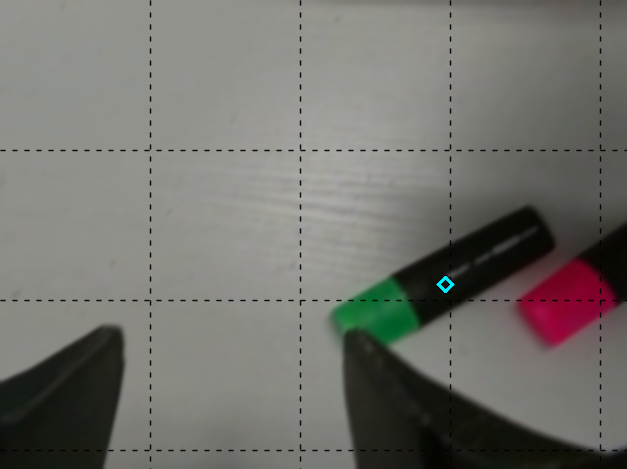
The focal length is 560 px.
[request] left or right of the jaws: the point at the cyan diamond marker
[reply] right
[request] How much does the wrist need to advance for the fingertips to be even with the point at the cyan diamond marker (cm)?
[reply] 7.5
